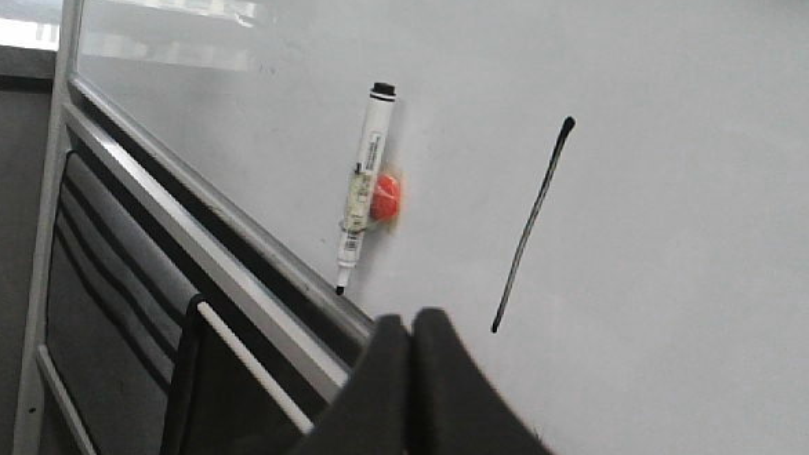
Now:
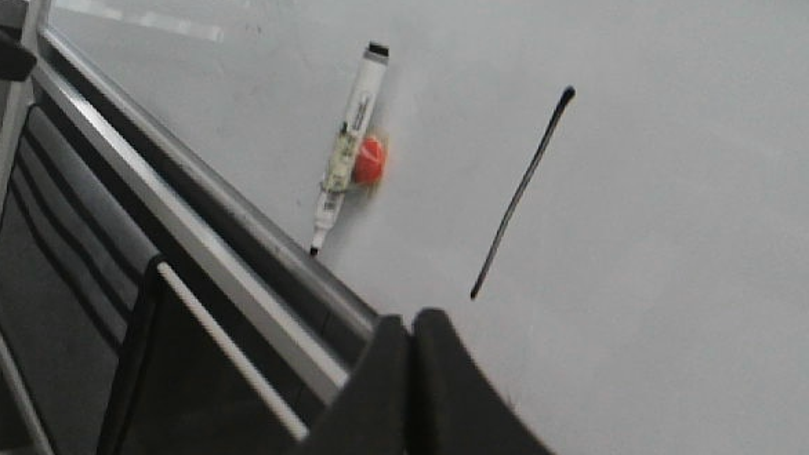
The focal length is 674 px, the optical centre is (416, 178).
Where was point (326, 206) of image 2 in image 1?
[348, 245]
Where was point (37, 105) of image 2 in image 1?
[75, 152]
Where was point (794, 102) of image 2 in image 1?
[791, 124]
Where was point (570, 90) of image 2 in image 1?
[571, 120]
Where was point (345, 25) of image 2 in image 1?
[353, 65]
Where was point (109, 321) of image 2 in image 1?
[157, 362]
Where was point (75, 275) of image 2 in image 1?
[121, 316]
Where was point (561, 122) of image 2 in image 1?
[564, 151]
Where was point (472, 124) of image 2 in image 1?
[480, 157]
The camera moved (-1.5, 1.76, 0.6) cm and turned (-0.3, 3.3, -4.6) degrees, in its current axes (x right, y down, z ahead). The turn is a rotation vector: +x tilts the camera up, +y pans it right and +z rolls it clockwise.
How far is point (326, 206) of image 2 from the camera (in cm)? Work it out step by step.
In image 1: (348, 245)
Lens distortion: small
Without the rotation = (348, 245) rotated by (0.3, -3.3, 4.6) degrees = (304, 235)
Parallax in y = 235 - 206 = 29 px
Pixels from centre = 235 - 178 = 57 px
Depth = (focal length * move down - pixels from centre * move ahead) / parallax = (674 * 1.76 - 57 * 0.6) / 29 = (1186.24 - 34.2) / 29 = 1152.04 / 29 = 39.7 cm
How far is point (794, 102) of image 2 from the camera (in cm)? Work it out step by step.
In image 1: (791, 124)
Lens distortion: small
Without the rotation = (791, 124) rotated by (0.3, -3.3, 4.6) degrees = (745, 150)
Parallax in x = 745 - 794 = -49 px
Pixels from centre = 745 - 416 = 329 px
Depth = (focal length * move right - pixels from centre * move ahead) / parallax = (674 * (-1.5) - 329 * 0.6) / (-49) = (-1011 - 197.4) / (-49) = -1208.4 / (-49) = 24.7 cm
